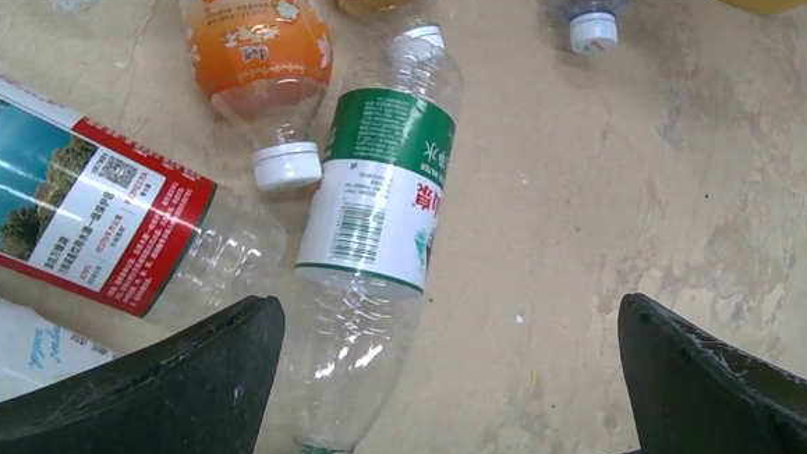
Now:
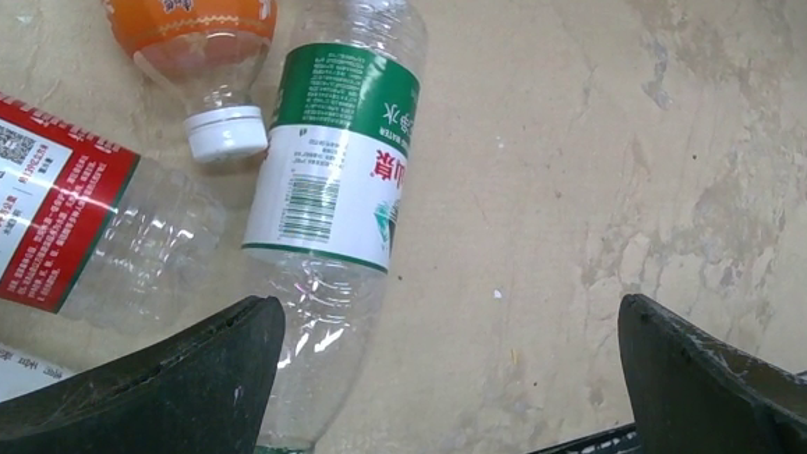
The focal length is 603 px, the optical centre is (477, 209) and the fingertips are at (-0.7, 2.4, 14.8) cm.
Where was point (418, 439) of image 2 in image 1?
[444, 452]
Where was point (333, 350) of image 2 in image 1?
[373, 363]
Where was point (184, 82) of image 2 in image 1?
[254, 121]
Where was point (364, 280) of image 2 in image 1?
[404, 299]
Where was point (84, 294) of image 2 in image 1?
[168, 302]
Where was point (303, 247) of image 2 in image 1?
[351, 267]
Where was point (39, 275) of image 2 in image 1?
[135, 282]
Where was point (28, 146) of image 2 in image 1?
[132, 173]
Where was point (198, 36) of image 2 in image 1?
[269, 82]
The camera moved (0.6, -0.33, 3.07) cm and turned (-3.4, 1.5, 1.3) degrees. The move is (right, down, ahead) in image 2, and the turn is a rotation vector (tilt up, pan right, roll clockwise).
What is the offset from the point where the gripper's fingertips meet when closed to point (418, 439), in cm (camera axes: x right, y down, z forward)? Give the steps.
Same point in image 1: (444, 452)
Lens distortion: small
Corrected for the turn = (444, 452) rotated by (3.4, -1.5, -1.3) degrees = (434, 413)
Shift in y = 413 - 439 = -26 px
Pixels from centre = 413 - 209 = 204 px
Depth = (focal length * move down - pixels from centre * move ahead) / shift = (603 * (-0.33) - 204 * 3.07) / (-26) = (-198.99 - 626.28) / (-26) = -825.27 / (-26) = 31.7 cm
Right of the camera = (x - centre x) * depth / focal length = (418 - 477) * 31.7 / 603 = -3.1 cm
Down from the camera = (y - centre y) * depth / focal length = (439 - 209) * 31.7 / 603 = 12.1 cm
From the fingertips = (right, down, depth) - fingertips = (-3.1, 12.1, 31.7) - (-0.7, 2.4, 14.8) = (-2.4, 9.7, 16.9) cm
Between the fingers? no
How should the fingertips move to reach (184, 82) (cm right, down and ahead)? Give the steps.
Same point in image 1: (254, 121)
Lens distortion: small
Corrected for the turn = (254, 121) rotated by (3.4, -1.5, -1.3) degrees = (231, 88)
Shift in x = 231 - 184 = 47 px
Pixels from centre = 231 - 477 = -246 px
Depth = (focal length * move right - pixels from centre * move ahead) / shift = (603 * 0.6 - (-246) * 3.07) / 47 = (361.8 - (-755.22)) / 47 = 1117.02 / 47 = 23.8 cm
Right of the camera: about -11.7 cm
Down from the camera: about -5.1 cm
From the fingertips = (right, down, depth) - fingertips = (-11.7, -5.1, 23.8) - (-0.7, 2.4, 14.8) = (-11.0, -7.5, 9.0) cm
Between the fingers? no
